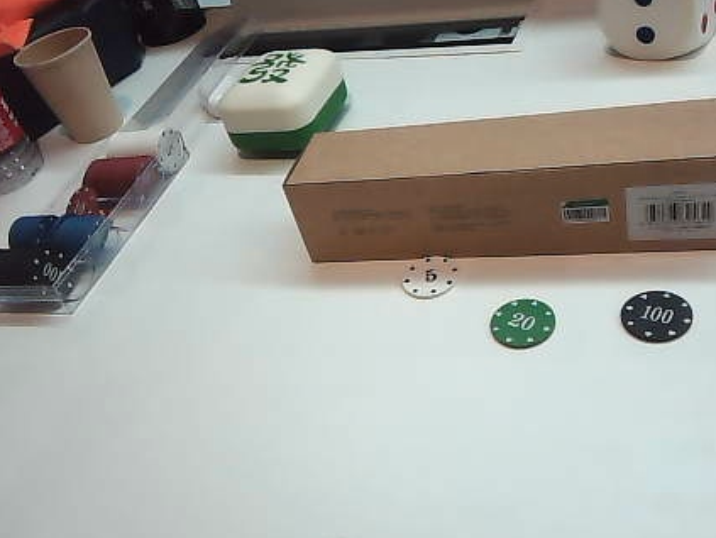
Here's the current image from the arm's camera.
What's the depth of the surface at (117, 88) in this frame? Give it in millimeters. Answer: approximately 892 mm
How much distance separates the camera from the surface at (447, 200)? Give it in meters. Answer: approximately 0.484 m
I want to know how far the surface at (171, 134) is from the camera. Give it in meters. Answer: approximately 0.695 m
